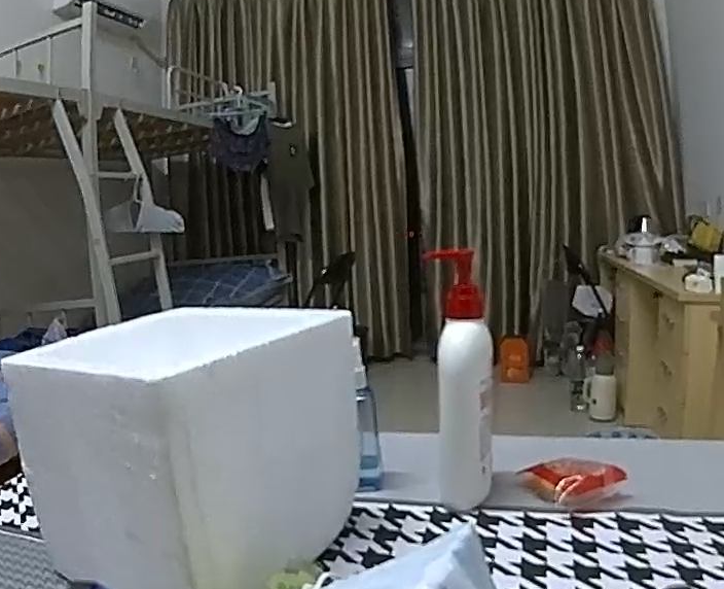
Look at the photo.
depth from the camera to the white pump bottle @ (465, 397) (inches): 17.9
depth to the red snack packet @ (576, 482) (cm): 45.6
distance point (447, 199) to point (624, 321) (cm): 155.9
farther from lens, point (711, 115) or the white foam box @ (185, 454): point (711, 115)
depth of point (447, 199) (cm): 392.0
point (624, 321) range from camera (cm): 269.0
